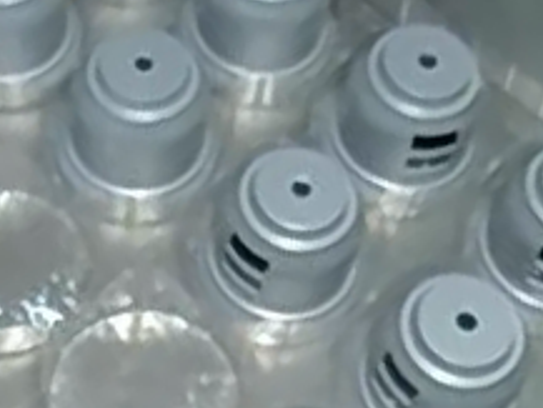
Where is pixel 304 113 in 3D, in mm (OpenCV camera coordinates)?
(19, -54, 867)

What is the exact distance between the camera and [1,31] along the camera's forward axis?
2.606 feet

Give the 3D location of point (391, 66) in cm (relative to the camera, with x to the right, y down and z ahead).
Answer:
(6.4, -7.4, 78.4)

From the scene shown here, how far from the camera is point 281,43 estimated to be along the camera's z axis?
853 mm

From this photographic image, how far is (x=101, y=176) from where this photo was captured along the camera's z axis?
0.800 metres

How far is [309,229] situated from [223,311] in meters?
0.074

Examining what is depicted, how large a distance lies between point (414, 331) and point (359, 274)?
0.292 ft

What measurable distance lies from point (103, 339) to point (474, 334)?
199 millimetres

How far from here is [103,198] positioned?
805 mm

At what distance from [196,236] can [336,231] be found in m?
0.114

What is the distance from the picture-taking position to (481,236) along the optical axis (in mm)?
811

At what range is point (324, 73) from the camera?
34.33 inches

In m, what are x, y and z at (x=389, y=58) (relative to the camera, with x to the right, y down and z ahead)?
(0.063, -0.078, 0.786)

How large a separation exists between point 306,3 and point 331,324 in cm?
17.9

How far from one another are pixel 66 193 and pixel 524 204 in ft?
0.827

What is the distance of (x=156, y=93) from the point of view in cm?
76.1

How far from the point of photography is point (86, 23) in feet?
2.833

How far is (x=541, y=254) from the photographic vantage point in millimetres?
756
